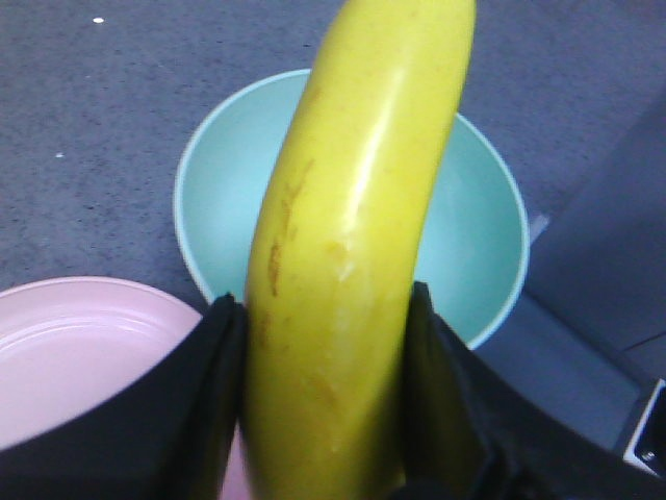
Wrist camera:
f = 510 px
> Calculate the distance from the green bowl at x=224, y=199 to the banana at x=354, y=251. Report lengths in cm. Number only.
23
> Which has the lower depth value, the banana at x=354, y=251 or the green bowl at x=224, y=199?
banana
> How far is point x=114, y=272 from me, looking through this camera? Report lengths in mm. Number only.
331
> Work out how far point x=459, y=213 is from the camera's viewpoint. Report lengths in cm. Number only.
33
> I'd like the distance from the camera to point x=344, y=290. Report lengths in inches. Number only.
4
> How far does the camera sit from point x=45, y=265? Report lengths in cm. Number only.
32
